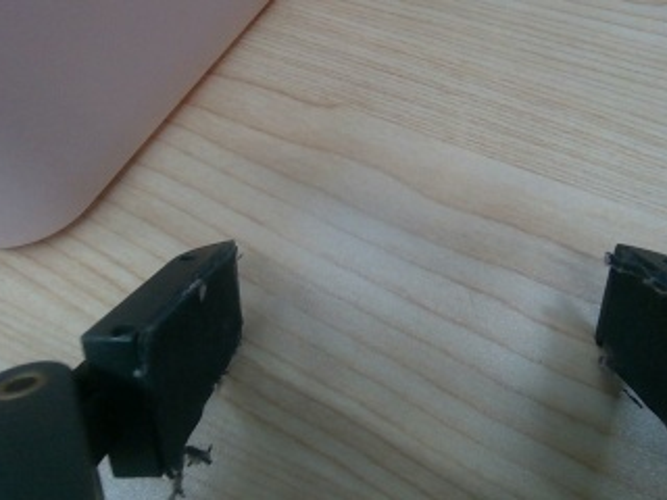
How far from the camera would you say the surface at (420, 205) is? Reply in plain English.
The distance between the lens and the surface at (420, 205) is 15.1 cm.
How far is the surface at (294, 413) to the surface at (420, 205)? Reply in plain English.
The actual distance between the surface at (294, 413) and the surface at (420, 205) is close to 7.7 cm.
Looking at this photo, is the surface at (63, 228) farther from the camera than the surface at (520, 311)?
Yes.
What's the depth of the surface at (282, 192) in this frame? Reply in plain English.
In camera coordinates, the surface at (282, 192) has a depth of 16.2 cm.
